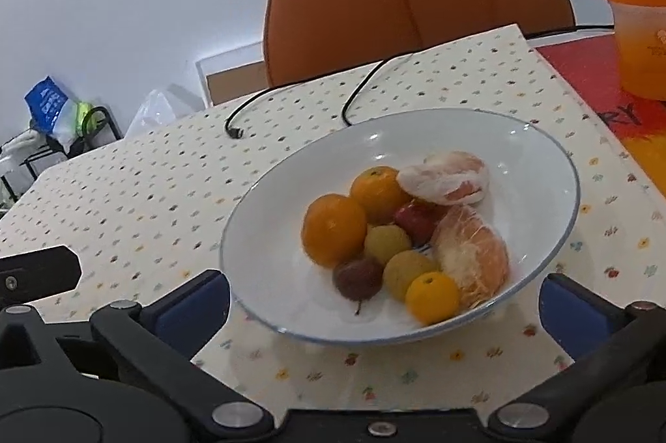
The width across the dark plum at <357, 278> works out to 2.7 cm.
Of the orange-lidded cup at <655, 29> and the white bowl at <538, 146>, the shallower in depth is the white bowl.
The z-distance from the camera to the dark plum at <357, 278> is 25.0 cm.
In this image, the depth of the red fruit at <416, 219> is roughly 27.3 cm.
